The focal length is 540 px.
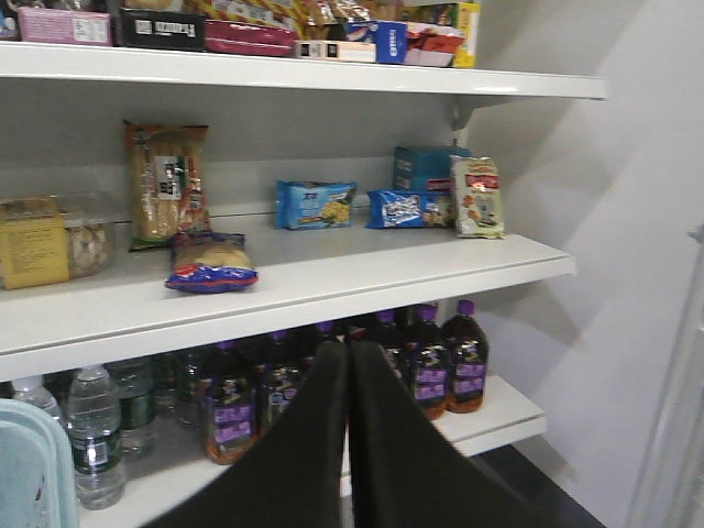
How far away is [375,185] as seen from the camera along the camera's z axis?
1.138 m

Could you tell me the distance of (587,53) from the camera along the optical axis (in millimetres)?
1072

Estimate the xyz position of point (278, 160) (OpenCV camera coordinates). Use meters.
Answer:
(-0.133, -0.166, 1.025)

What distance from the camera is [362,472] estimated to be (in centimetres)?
8.4

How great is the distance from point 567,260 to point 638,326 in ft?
0.850

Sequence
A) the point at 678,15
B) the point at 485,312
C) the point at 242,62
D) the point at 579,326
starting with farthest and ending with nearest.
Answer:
the point at 485,312 → the point at 579,326 → the point at 678,15 → the point at 242,62

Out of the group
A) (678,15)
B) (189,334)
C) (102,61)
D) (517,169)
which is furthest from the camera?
(517,169)

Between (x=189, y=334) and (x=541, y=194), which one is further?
(x=541, y=194)

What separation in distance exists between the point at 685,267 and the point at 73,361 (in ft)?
3.143

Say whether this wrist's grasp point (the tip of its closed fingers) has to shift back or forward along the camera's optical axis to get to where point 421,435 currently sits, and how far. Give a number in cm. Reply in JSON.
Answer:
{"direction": "back", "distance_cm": 4.0}

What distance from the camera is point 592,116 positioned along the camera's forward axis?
108.3cm

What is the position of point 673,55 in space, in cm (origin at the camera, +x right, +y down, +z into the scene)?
(55.1, -32.8, 92.9)

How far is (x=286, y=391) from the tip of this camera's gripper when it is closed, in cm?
76.2

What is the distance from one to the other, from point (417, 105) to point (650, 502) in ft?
2.604

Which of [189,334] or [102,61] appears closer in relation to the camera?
[102,61]

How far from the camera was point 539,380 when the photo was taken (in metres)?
1.303

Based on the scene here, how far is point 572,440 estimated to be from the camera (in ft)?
4.065

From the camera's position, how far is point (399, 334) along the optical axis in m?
0.953

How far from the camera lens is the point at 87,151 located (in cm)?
86.6

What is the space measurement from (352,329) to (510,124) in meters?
0.656

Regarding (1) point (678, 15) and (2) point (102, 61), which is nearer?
(2) point (102, 61)

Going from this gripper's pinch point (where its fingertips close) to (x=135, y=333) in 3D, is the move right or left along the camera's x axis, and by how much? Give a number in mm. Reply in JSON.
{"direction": "left", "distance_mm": 239}

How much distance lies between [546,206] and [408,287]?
572 millimetres

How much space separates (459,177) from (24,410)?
812mm

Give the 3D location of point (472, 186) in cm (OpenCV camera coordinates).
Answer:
(22.8, -11.4, 101.1)

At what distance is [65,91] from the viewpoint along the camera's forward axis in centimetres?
82.6

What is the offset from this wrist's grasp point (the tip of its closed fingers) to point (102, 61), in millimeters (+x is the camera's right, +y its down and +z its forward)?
(-233, -207, 398)
